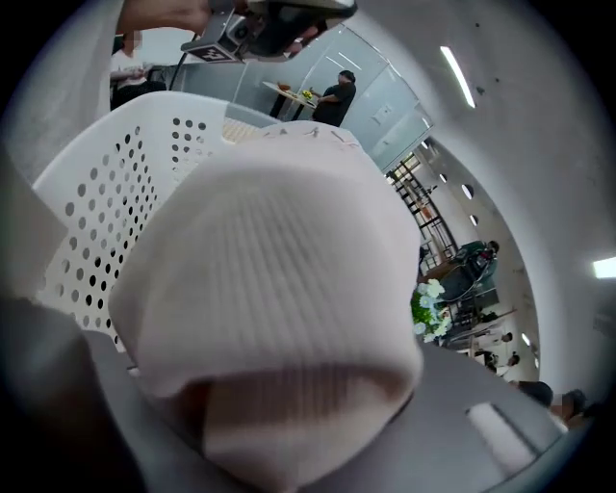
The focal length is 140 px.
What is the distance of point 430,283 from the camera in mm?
344

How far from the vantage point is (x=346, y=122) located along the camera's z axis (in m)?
2.466

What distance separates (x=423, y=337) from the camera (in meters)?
0.318

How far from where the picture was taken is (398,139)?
290.2 cm

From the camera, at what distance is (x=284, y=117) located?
2.233 m

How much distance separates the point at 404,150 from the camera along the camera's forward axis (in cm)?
315.6
